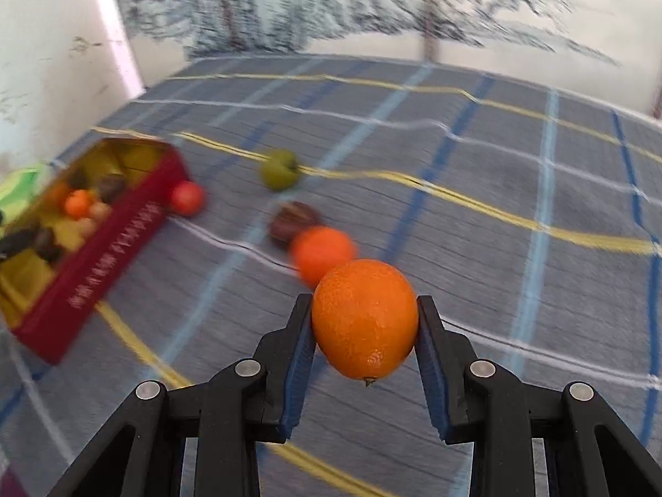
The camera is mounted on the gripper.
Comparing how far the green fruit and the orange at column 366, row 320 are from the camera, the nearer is the orange.
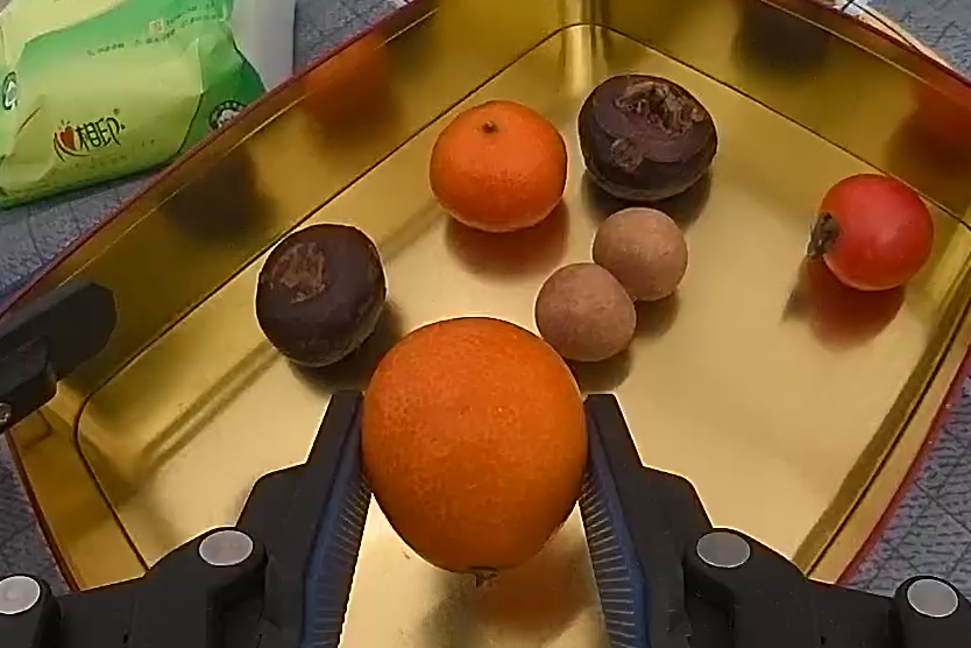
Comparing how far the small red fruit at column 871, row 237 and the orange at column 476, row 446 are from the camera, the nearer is the orange.
